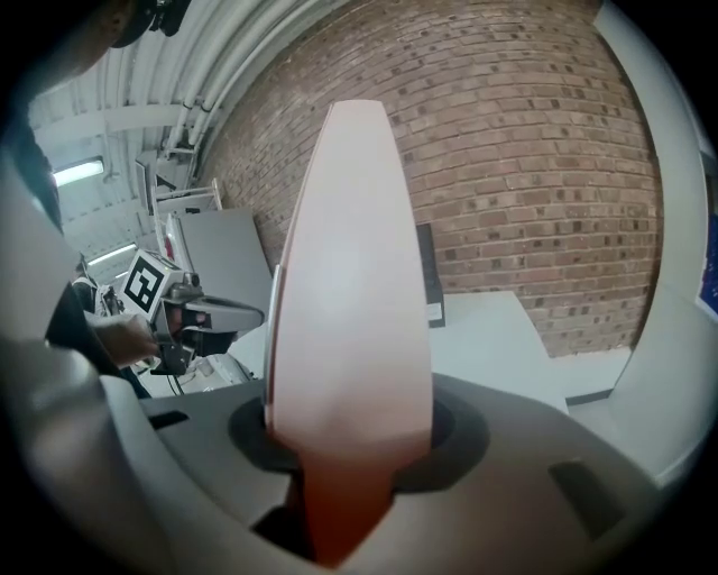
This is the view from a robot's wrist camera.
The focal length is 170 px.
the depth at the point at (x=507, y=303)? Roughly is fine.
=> 48 cm
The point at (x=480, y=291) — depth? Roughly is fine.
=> 62 cm
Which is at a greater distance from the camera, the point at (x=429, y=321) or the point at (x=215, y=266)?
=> The point at (x=215, y=266)
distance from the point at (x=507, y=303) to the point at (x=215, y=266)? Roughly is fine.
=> 144 cm
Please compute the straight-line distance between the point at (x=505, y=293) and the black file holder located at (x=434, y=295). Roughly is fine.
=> 36 cm
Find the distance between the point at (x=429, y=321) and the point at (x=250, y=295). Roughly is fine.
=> 109 cm
